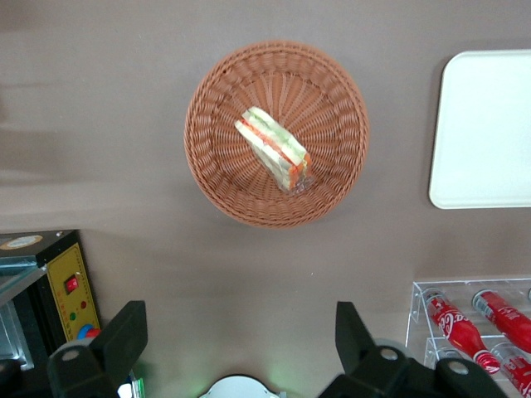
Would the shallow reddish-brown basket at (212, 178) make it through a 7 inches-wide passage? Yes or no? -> No.
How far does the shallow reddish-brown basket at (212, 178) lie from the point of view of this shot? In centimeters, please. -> Approx. 55.0 centimeters.
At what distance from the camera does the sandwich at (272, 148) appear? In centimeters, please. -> Approx. 46.8 centimeters.
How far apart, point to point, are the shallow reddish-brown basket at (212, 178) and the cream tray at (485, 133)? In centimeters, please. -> Approx. 47.9 centimeters.
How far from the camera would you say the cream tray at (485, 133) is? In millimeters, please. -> Approx. 555 millimeters.
